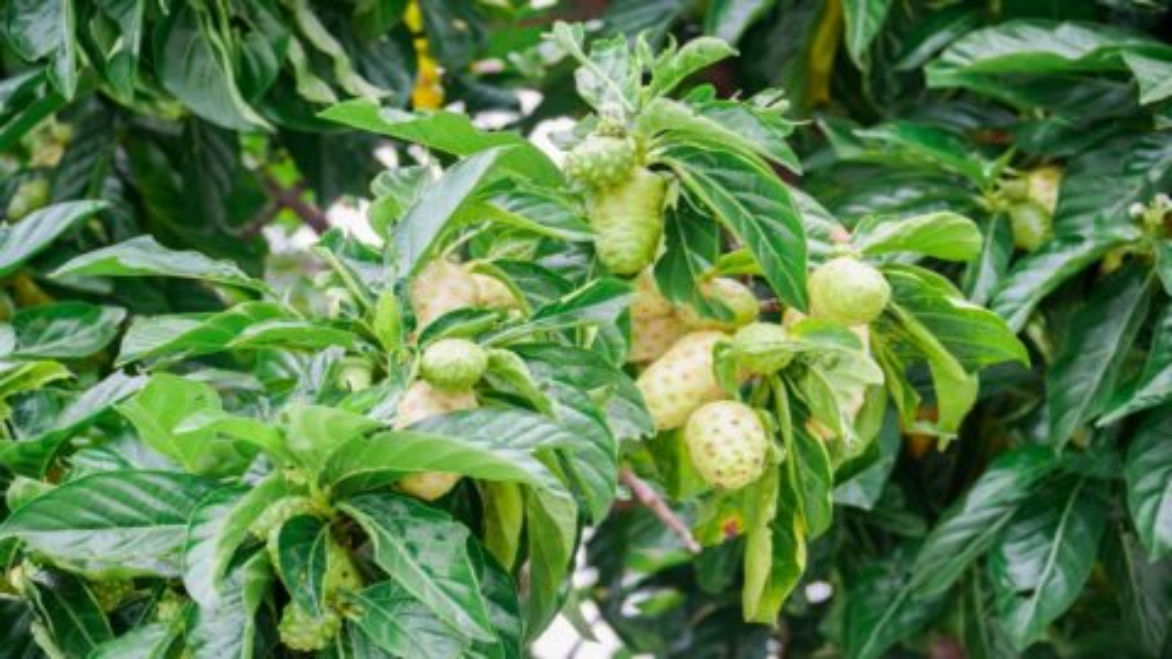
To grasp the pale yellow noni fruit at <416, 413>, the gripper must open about 0.05 meters.
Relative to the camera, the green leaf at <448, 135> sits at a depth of 2.02 meters.
